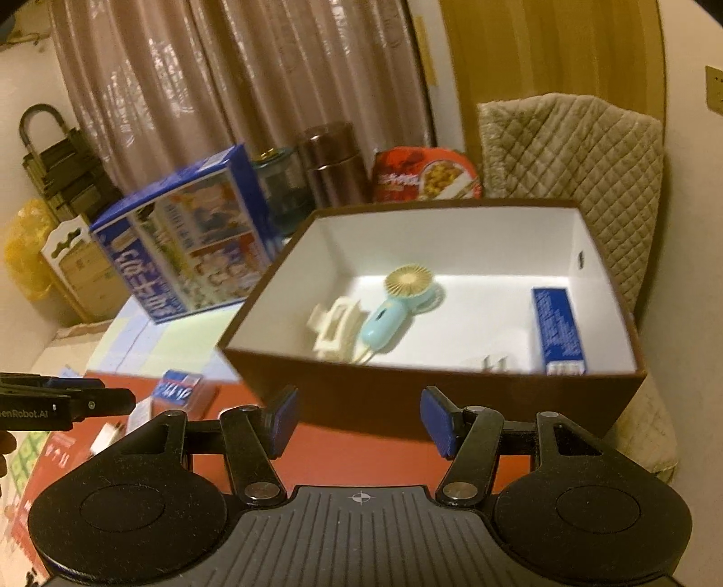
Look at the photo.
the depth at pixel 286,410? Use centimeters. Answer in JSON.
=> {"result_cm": 11.3}
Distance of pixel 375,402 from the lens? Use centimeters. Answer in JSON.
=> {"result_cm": 25.7}
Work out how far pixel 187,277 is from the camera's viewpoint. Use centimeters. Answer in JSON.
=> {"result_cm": 48.5}
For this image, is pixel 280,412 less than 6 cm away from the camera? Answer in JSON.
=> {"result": false}
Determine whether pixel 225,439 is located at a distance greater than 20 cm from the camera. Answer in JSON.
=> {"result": false}
